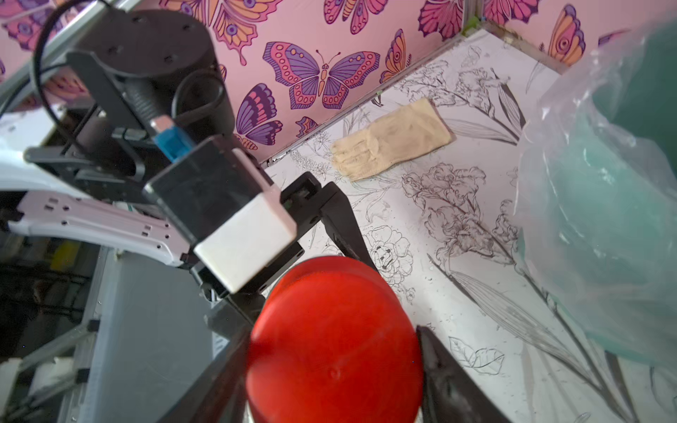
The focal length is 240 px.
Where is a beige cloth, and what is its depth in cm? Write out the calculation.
Position in the image: (391, 139)
Endpoints: (333, 166), (441, 117)
Size in the image = sqrt((441 - 333)^2 + (166 - 117)^2) = 119 px
Physical size ≈ 25.0 cm
Distance = focal length * physical size / size in the image = 240 * 25.0 / 119 = 50.4 cm
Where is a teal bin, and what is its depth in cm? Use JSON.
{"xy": [604, 220], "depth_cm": 14.4}
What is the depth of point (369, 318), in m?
0.08
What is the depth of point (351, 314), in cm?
8.2
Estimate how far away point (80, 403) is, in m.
0.56
